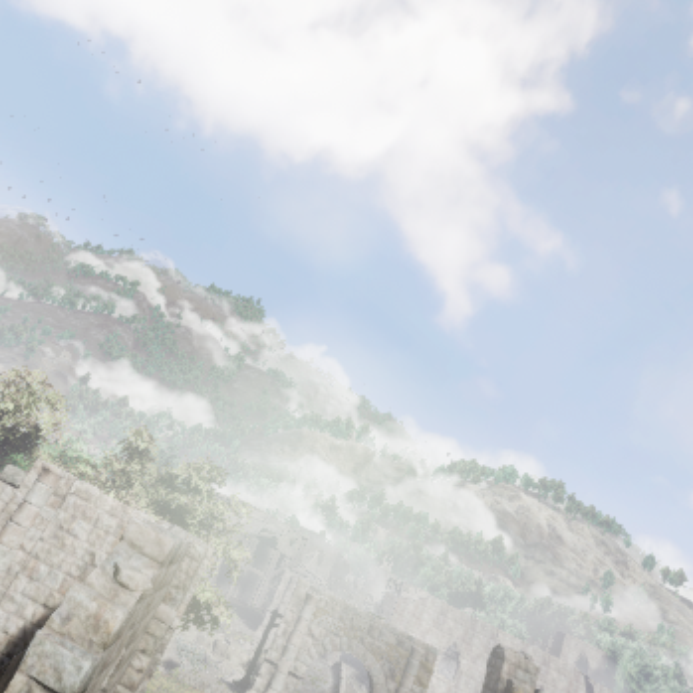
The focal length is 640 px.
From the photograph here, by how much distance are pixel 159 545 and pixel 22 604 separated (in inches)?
438

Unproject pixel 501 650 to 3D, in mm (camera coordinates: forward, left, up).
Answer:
(24853, -5616, -11033)

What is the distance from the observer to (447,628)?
2480 inches

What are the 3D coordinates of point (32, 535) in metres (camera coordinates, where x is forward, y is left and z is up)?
(18.65, 9.12, -5.36)

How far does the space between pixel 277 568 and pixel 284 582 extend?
1581 cm

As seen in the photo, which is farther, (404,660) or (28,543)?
(404,660)

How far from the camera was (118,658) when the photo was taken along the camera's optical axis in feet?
34.0

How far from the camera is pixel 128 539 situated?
10.0 metres

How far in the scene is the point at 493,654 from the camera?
25.3 m

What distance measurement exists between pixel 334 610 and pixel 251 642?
30.4 meters

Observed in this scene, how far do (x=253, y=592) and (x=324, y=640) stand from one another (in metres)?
42.8

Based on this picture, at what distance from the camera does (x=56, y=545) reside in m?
18.9

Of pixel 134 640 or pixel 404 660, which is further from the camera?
pixel 404 660

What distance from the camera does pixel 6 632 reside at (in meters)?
18.1

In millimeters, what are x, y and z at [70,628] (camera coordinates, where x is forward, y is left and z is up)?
(7756, 3286, -3287)

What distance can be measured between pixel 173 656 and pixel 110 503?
88.4ft

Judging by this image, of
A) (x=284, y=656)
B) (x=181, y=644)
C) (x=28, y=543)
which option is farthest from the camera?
(x=181, y=644)

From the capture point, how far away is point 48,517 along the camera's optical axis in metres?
18.8

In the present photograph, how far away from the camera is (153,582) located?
10.3 m

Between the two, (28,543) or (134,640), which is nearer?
(134,640)

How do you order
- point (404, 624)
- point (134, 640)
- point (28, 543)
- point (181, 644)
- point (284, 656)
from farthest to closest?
point (404, 624)
point (181, 644)
point (284, 656)
point (28, 543)
point (134, 640)

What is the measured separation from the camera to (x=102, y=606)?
8.05 metres

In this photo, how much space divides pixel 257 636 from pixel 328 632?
1219 inches
